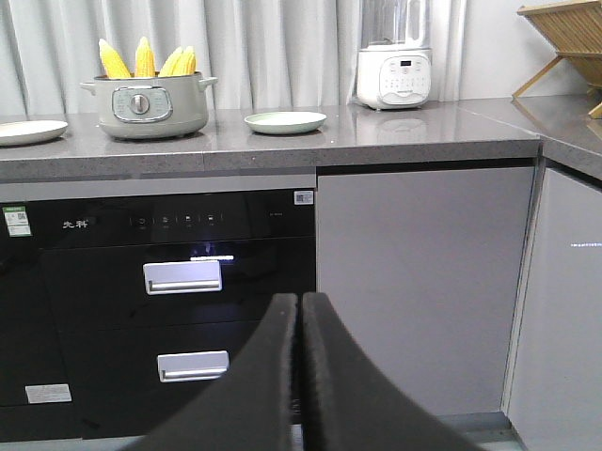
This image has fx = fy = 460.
Is point x=389, y=199 less than 60 inches from the camera?
yes
What distance is the white blender at x=393, y=65 from the camera at?
50.8 inches
Which lies at the greater depth: the wooden rack at x=564, y=37 or point x=451, y=235?
the wooden rack at x=564, y=37
